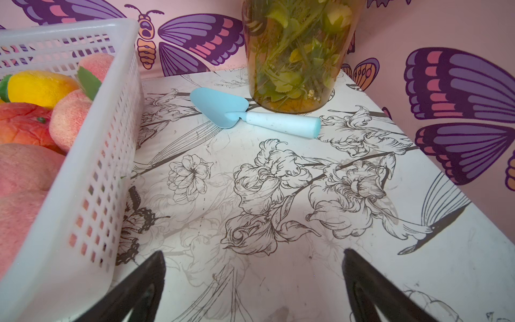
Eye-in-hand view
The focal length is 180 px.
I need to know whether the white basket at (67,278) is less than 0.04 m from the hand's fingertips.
no
